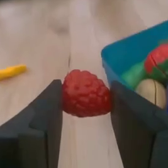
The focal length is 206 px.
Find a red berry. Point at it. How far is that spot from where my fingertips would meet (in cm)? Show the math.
Where the fingertips would meet: pixel (85, 95), depth: about 10.9 cm
Red berry: pixel (86, 93), depth: about 9.9 cm
Forward = object depth - fingertip depth = 9.9 - 10.9 = -1.0 cm
Right of the fingertips: about -0.1 cm
Down from the fingertips: about -0.3 cm
Total distance = sqrt(forward^2 + right^2 + down^2) = sqrt((-1.0)^2 + (-0.1)^2 + (-0.3)^2) = 1.0 cm
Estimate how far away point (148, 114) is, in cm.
6.9
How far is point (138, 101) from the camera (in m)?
0.081
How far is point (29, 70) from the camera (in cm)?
35.9
